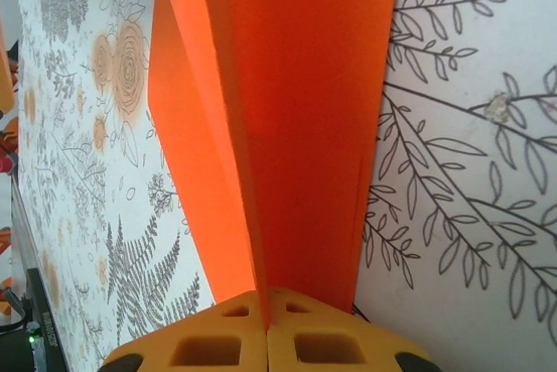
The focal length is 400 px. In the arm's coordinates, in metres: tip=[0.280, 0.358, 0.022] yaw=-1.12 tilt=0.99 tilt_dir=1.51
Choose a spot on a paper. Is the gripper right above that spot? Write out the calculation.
Paper: pixel (295, 105)
Where the gripper would land: (295, 301)
Gap right in the picture: about 0.011 m
Gap up in the picture: about 0.047 m
Picture right, in the arm's axes = (cos(yaw), sin(yaw)) = (cos(-1.12), sin(-1.12)) = (0.436, -0.900)
Picture up, in the arm's axes = (-sin(yaw), cos(yaw)) = (0.900, 0.436)
Move = gap right * picture right + gap up * picture up = 0.011 * (0.436, -0.900) + 0.047 * (0.900, 0.436) = (0.047, 0.011) m
Goal = tip + move = (0.280, 0.358) + (0.047, 0.011) = (0.327, 0.369) m
Distance to move = sqrt(0.047^2 + 0.011^2) = 0.048 m
Lined up (within 0.02 m)? 0.048 >= 0.02, so no
